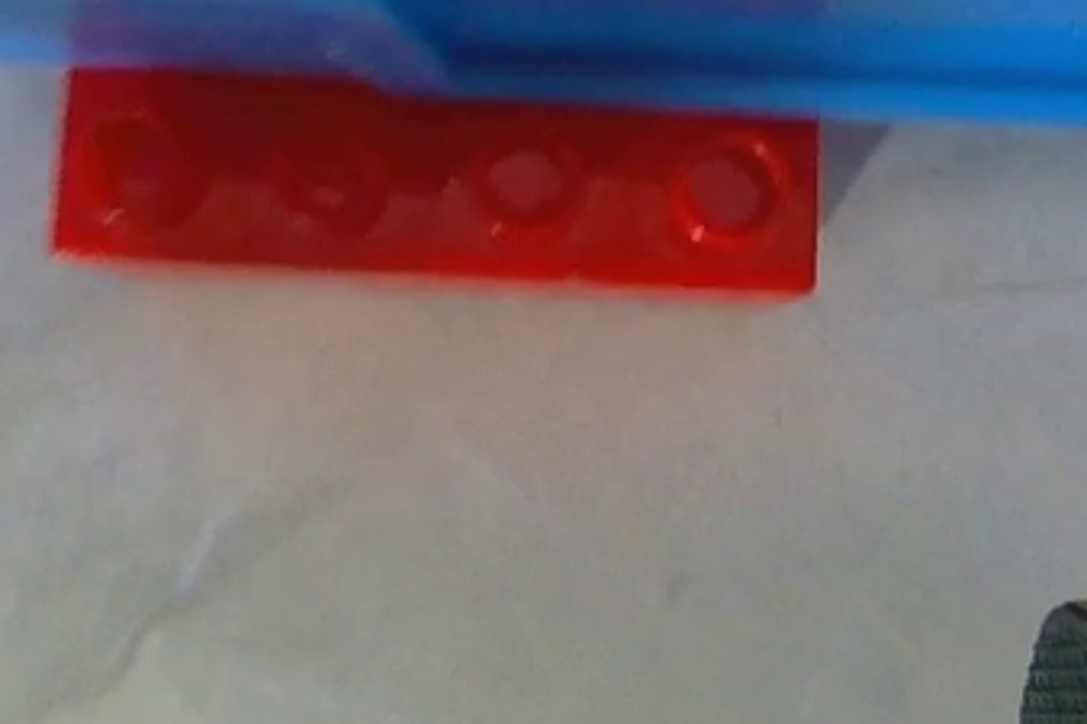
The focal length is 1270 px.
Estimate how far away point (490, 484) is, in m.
0.122
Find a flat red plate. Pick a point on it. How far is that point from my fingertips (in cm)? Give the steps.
Where the fingertips would meet: pixel (465, 680), depth ≈ 9.3 cm
Flat red plate: pixel (438, 188), depth ≈ 10.2 cm
Ahead = object depth - fingertip depth = 10.2 - 9.3 = 0.9 cm
Right of the fingertips ≈ -0.2 cm
Down from the fingertips ≈ -3.6 cm
Total distance = √(ahead² + right² + down²) = √(0.9² + (-0.2)² + (-3.6)²) = 3.7 cm
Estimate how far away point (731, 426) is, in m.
0.121
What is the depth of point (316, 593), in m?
0.122
